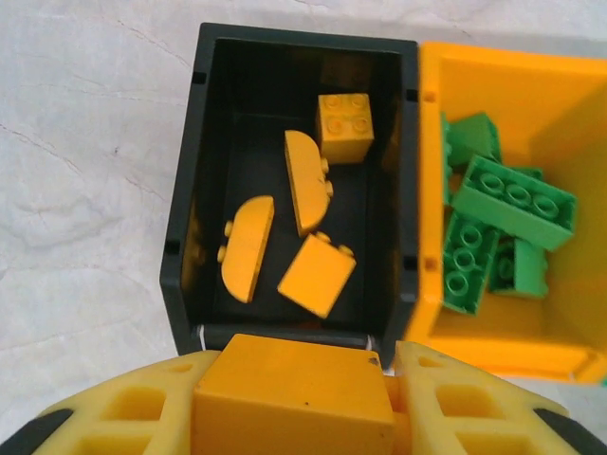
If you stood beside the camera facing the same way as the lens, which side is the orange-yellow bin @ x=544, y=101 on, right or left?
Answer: right
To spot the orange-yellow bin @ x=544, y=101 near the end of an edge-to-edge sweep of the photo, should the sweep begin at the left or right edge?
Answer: left
